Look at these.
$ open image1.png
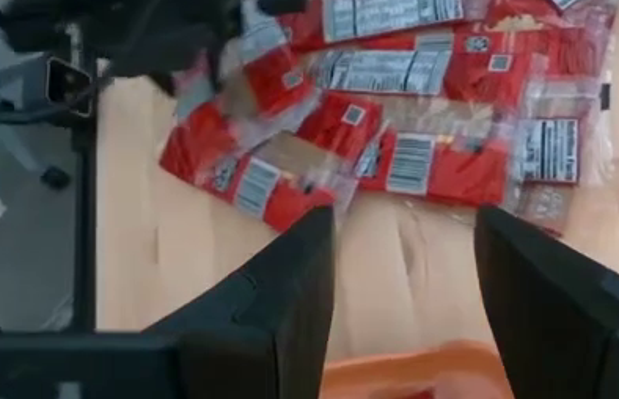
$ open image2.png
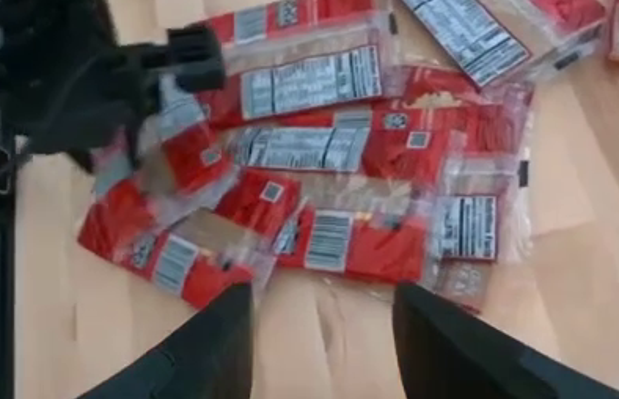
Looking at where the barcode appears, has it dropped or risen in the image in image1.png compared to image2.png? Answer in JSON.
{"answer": "risen"}
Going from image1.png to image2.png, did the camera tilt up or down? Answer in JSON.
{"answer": "up"}
